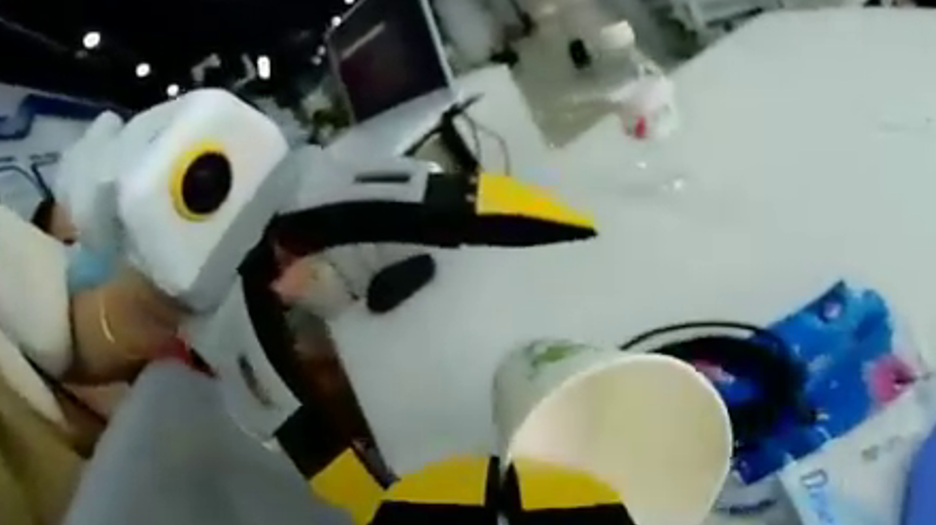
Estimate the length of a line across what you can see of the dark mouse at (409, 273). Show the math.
Actual size ~ 9.8 cm
Endpoints: (366, 303), (433, 258)
Size in the image = sqrt((433 - 366)**2 + (303 - 258)**2) = 81 px
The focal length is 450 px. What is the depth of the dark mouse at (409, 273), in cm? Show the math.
Distance from the camera = focal length * actual size / size in the image = 450 * 9.8 / 81 = 54.4 cm
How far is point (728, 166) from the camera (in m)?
0.419
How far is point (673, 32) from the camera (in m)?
3.025
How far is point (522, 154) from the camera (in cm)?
207.5
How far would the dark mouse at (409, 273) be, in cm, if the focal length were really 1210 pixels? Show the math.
Distance from the camera = focal length * actual size / size in the image = 1210 * 9.8 / 81 = 146.4 cm
